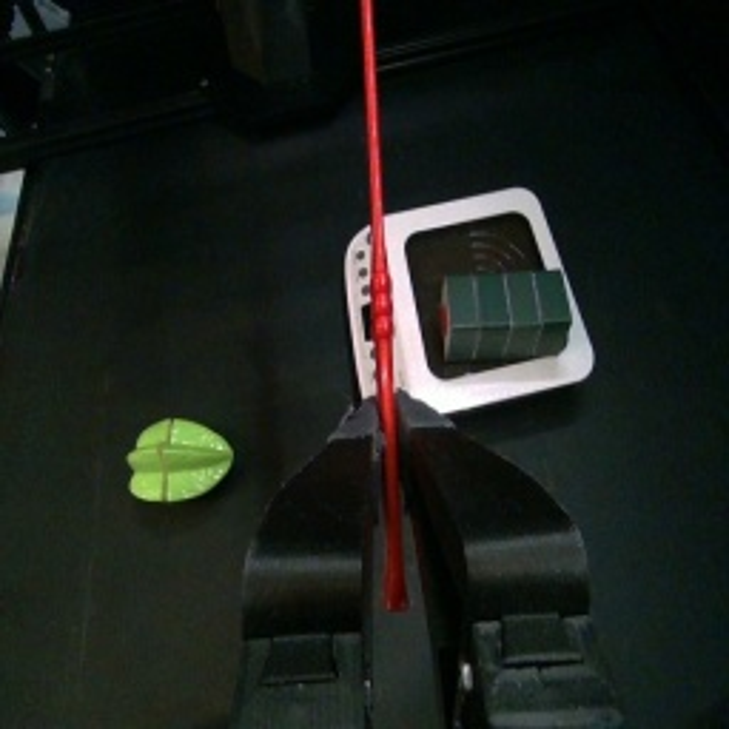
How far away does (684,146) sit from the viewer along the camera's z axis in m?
0.473

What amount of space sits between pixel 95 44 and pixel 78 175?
0.180m

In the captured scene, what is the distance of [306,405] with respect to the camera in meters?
0.374

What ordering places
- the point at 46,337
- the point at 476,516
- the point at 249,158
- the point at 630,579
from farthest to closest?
1. the point at 249,158
2. the point at 46,337
3. the point at 630,579
4. the point at 476,516

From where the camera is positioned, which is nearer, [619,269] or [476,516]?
[476,516]

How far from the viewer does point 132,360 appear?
402 mm

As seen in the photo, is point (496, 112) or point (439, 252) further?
point (496, 112)

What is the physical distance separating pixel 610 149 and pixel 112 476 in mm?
539

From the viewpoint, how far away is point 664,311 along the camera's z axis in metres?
0.393

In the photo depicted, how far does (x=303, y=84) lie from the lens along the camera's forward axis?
19.81 inches

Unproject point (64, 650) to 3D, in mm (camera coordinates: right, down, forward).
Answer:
(-211, 150, 308)

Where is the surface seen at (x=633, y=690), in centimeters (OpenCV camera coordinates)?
(16.9, 15.6, 28.1)

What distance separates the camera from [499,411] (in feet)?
1.189

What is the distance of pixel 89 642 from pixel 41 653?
33mm

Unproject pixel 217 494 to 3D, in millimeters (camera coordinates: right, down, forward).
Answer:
(-116, 77, 347)

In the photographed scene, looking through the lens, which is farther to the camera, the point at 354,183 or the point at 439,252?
the point at 354,183

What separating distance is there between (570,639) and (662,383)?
1.194 feet

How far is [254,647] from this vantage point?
0.070 m

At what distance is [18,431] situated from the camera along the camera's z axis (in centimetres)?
37.9

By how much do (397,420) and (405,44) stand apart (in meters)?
0.503

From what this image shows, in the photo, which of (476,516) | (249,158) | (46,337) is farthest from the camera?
(249,158)

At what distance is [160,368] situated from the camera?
396 millimetres

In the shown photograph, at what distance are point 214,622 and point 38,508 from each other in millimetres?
167
